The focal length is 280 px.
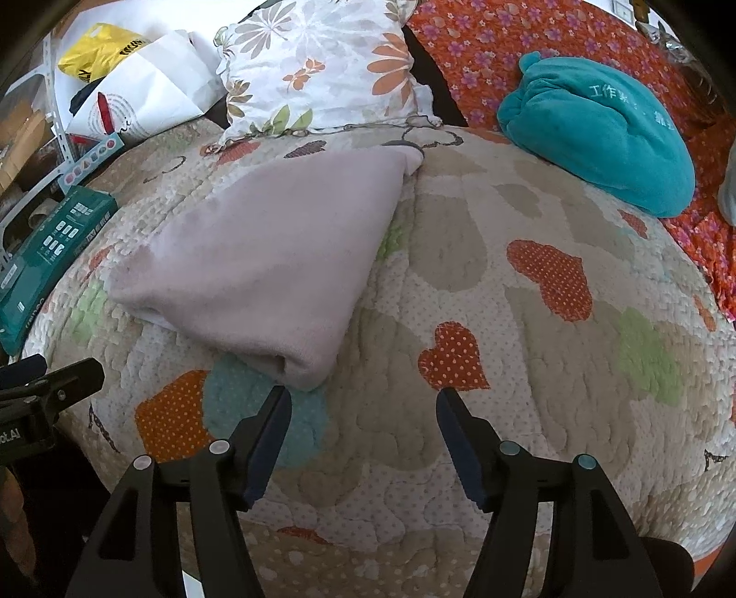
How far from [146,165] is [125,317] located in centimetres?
54.3

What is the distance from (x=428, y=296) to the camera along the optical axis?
177 mm

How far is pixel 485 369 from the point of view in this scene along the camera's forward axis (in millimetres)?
144

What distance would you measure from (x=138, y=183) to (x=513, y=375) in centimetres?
69.5

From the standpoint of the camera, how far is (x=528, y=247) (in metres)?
0.208

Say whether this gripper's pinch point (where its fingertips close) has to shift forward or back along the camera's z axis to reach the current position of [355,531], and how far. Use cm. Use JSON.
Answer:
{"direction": "back", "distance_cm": 2.6}

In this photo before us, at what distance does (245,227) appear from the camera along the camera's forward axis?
0.579 feet

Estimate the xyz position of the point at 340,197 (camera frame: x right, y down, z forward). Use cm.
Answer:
(-1.5, -7.8, 17.4)

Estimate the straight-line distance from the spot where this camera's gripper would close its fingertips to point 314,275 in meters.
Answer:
0.062

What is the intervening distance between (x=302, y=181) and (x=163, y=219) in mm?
255

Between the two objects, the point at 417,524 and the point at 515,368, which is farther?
the point at 515,368

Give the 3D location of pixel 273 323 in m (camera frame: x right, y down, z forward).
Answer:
(-0.041, 0.003, 0.125)

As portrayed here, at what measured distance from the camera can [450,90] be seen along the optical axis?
1.308 feet

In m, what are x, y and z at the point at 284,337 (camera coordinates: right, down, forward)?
(-0.034, 0.009, 0.119)

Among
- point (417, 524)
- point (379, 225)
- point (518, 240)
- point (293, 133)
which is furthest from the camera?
point (293, 133)

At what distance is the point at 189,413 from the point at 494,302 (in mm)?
207

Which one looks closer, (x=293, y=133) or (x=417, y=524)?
(x=417, y=524)

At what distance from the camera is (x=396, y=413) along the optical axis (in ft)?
0.439

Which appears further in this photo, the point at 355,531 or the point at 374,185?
the point at 374,185

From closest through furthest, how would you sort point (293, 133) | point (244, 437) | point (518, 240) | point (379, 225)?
point (244, 437) < point (379, 225) < point (518, 240) < point (293, 133)

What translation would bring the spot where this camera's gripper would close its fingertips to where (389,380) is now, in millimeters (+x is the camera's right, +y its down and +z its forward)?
(12, -3, 15)

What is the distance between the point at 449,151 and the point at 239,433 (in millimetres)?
393

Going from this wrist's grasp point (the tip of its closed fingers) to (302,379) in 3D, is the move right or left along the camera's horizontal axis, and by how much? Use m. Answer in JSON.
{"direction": "left", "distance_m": 0.028}

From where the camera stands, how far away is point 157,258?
7.10 inches

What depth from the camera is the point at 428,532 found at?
9.9cm

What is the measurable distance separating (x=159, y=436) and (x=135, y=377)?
0.054 metres

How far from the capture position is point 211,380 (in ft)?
0.497
